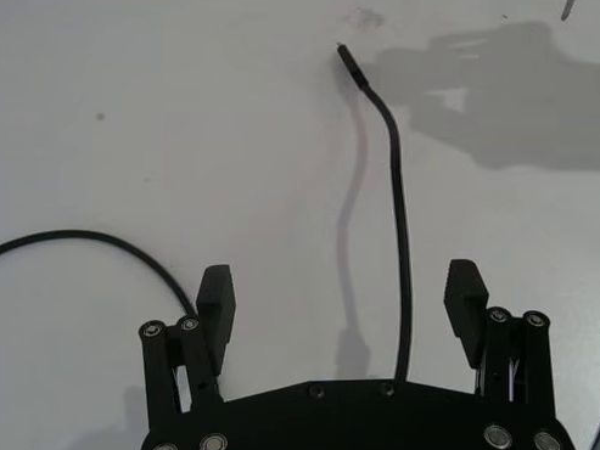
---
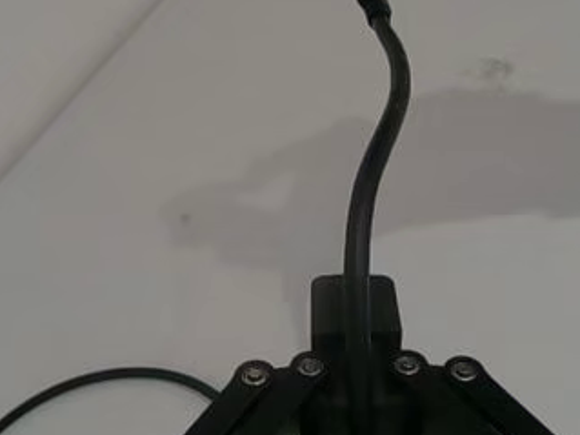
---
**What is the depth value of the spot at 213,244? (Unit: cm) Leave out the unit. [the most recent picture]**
37.8

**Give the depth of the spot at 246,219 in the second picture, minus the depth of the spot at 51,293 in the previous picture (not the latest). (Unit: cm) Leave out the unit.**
10.2

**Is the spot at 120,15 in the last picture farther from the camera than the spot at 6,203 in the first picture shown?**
Yes

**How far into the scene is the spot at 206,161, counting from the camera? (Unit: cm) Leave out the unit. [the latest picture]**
42.0

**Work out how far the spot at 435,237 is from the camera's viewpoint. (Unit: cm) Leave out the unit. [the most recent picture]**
33.5

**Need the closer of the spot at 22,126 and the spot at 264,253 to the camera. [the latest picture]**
spot at 264,253

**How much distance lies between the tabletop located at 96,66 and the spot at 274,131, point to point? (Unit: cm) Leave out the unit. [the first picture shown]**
14.0

